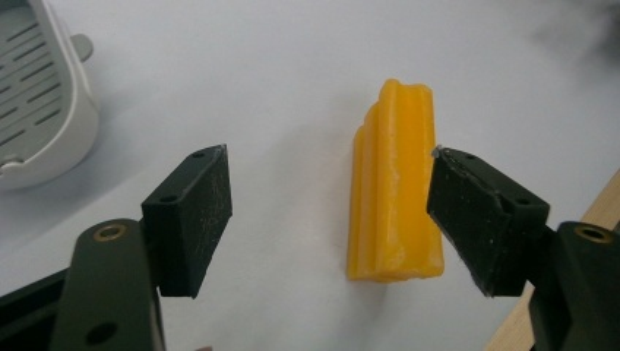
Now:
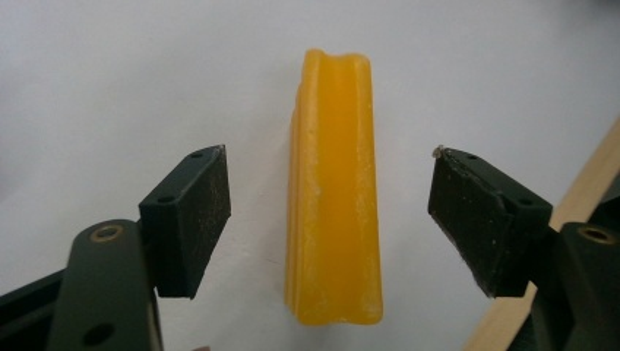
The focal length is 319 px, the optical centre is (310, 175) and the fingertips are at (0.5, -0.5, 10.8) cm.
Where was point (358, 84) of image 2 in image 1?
[424, 105]
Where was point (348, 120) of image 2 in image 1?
[417, 130]
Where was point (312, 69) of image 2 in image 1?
[390, 92]
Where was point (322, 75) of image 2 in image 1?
[398, 97]
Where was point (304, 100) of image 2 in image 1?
[384, 113]
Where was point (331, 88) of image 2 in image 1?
[404, 107]
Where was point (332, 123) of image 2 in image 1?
[406, 131]
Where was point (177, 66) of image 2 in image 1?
[266, 87]
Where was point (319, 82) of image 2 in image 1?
[396, 102]
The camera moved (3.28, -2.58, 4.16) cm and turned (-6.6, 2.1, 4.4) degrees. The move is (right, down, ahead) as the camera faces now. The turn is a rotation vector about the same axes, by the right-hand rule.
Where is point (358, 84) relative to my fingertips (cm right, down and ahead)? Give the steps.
In image 1: (424, 105)
Lens distortion: small
Without the rotation = (424, 105) rotated by (6.6, -2.1, -4.4) degrees = (407, 58)
Disparity in x = 407 - 358 = 49 px
Pixels from centre = 407 - 310 = 97 px
Depth = (focal length * move right - pixels from centre * move ahead) / disparity = (319 * 3.28 - 97 * 4.16) / 49 = (1046.32 - 403.52) / 49 = 642.8 / 49 = 13.1 cm
Right of the camera = (x - centre x) * depth / focal length = (358 - 310) * 13.1 / 319 = 2.0 cm
Down from the camera = (y - centre y) * depth / focal length = (84 - 175) * 13.1 / 319 = -3.7 cm
From the fingertips = (right, down, depth) - fingertips = (2.0, -3.7, 13.1) - (0.5, -0.5, 10.8) = (1.5, -3.2, 2.3) cm
If I closed now, would that point be between the fingertips? no
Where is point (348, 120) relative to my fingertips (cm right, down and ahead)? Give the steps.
In image 1: (417, 130)
Lens distortion: small
Without the rotation = (417, 130) rotated by (6.6, -2.1, -4.4) degrees = (401, 85)
Disparity in x = 401 - 348 = 53 px
Pixels from centre = 401 - 310 = 91 px
Depth = (focal length * move right - pixels from centre * move ahead) / disparity = (319 * 3.28 - 91 * 4.16) / 53 = (1046.32 - 378.56) / 53 = 667.76 / 53 = 12.6 cm
Right of the camera = (x - centre x) * depth / focal length = (348 - 310) * 12.6 / 319 = 1.5 cm
Down from the camera = (y - centre y) * depth / focal length = (120 - 175) * 12.6 / 319 = -2.2 cm
From the fingertips = (right, down, depth) - fingertips = (1.5, -2.2, 12.6) - (0.5, -0.5, 10.8) = (1.0, -1.7, 1.8) cm
If I closed now, would that point be between the fingertips? no
